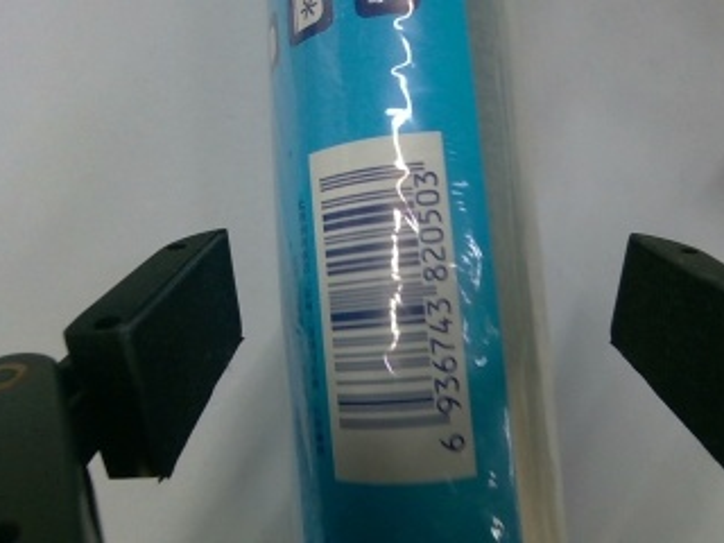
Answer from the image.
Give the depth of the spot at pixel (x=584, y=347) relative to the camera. 0.140 metres.
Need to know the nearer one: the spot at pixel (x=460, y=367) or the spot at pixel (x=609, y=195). The spot at pixel (x=460, y=367).
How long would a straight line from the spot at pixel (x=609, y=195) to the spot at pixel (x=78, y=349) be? 0.141 metres.
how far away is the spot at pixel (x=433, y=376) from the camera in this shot 0.082 metres.
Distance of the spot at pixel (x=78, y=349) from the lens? 0.068 metres.
